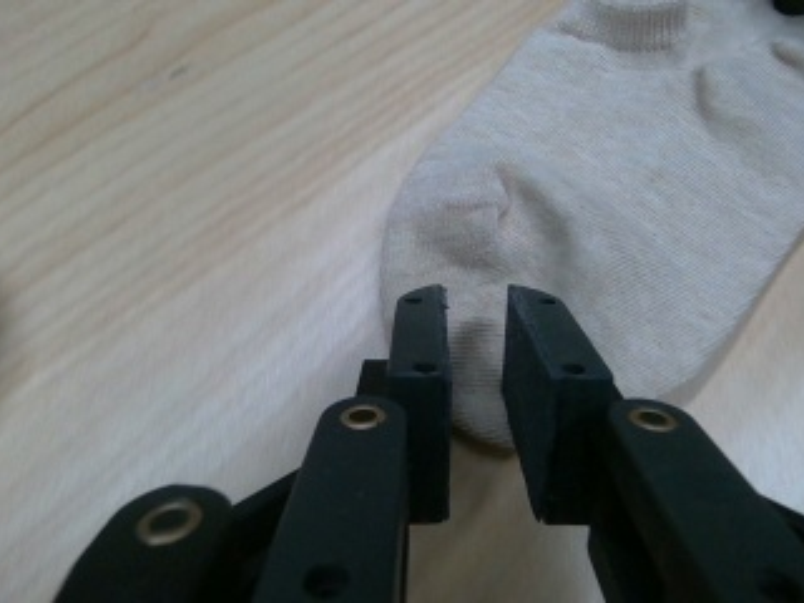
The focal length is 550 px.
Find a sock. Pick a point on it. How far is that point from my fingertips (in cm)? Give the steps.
Where the fingertips would meet: at (471, 333), depth ≈ 11.2 cm
Sock: at (624, 184), depth ≈ 11.7 cm
Ahead = object depth − fingertip depth = 11.7 − 11.2 = 0.5 cm
Right of the fingertips ≈ 3.3 cm
Down from the fingertips ≈ -3.2 cm
Total distance = √(ahead² + right² + down²) = √(0.5² + 3.3² + (-3.2)²) = 4.6 cm
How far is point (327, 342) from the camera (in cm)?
11.6
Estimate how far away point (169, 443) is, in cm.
10.7
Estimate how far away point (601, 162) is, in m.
0.121
